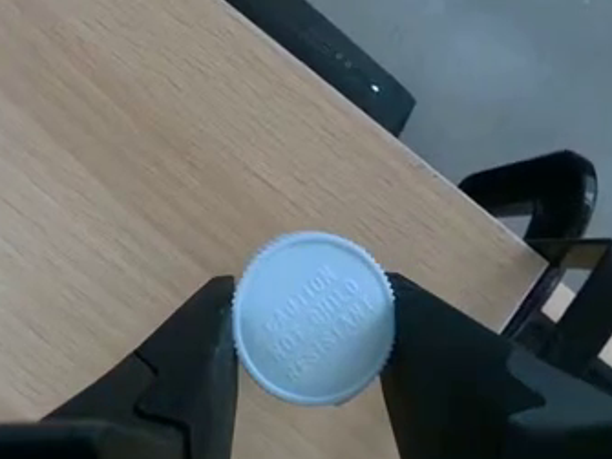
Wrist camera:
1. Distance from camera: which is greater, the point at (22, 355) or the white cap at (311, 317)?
the point at (22, 355)
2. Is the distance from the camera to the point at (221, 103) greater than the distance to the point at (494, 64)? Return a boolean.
false
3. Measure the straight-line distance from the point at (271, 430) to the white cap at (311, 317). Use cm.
approx 7.3 centimeters
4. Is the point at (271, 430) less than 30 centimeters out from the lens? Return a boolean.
true
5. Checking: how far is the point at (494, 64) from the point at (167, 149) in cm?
Just about 122.3 centimeters.
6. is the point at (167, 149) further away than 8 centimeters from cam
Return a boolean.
true
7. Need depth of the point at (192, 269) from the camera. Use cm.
Approximately 15.1 centimeters.
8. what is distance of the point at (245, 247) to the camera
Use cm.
The camera is 15.3 centimeters from the point at (245, 247).
